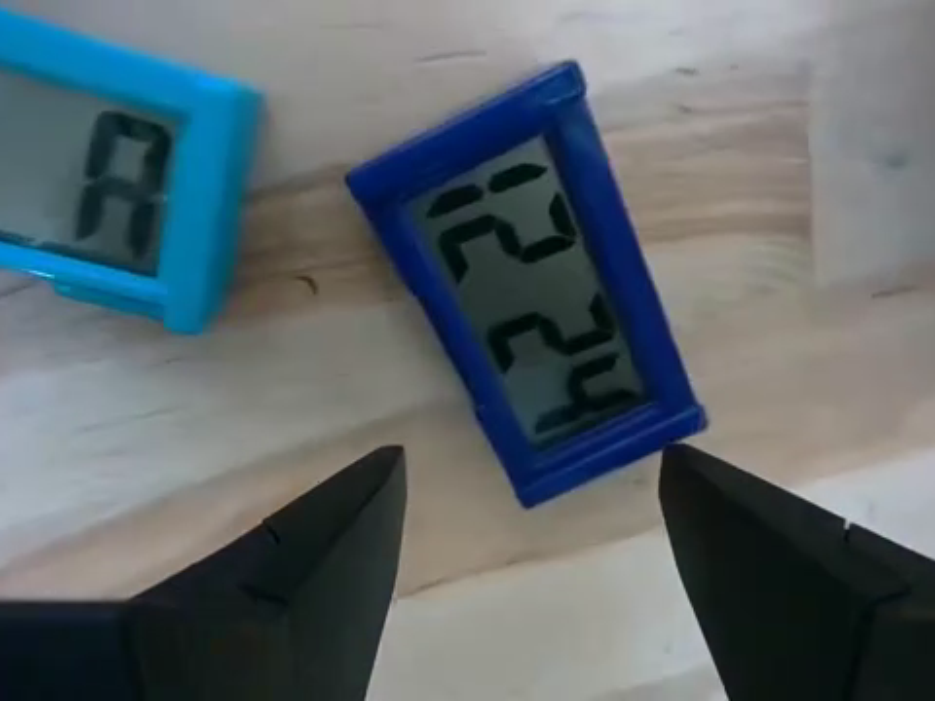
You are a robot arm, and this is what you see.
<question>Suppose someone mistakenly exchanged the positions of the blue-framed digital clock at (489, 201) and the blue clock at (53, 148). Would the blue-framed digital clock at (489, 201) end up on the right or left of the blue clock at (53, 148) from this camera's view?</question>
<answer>left</answer>
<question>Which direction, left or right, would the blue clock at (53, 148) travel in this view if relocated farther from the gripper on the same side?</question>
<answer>left</answer>
